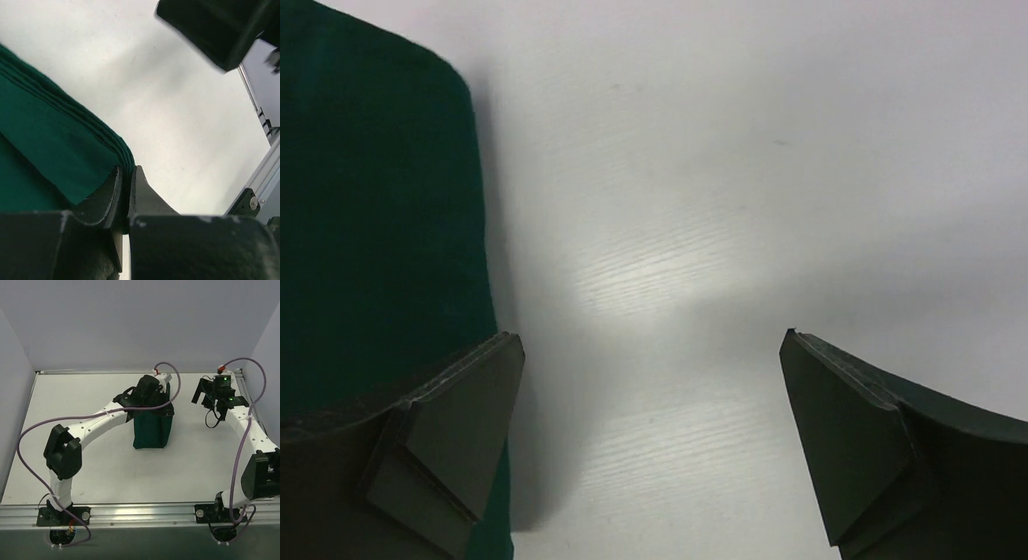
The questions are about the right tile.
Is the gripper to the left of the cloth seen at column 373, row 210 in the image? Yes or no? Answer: no
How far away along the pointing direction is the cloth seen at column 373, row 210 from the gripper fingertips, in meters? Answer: 0.111 m or so.
